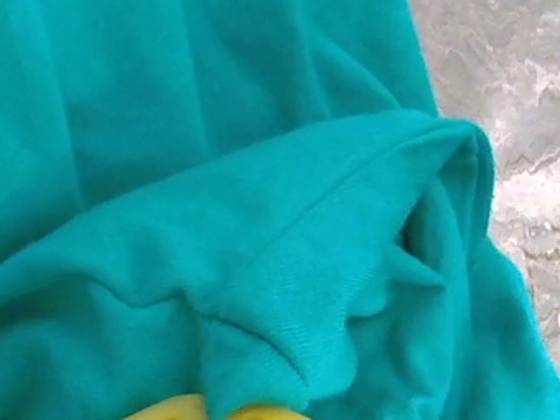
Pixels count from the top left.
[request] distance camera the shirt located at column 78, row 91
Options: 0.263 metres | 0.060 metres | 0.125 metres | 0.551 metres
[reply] 0.125 metres
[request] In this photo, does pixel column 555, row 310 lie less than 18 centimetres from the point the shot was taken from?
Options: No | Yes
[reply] No
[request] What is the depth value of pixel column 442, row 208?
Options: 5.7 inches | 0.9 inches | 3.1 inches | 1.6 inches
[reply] 5.7 inches
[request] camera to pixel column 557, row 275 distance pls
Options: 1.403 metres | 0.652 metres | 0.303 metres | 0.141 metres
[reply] 0.303 metres
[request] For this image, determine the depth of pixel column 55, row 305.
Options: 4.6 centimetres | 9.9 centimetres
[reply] 9.9 centimetres
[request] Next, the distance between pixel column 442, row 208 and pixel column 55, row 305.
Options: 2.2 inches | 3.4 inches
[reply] 3.4 inches
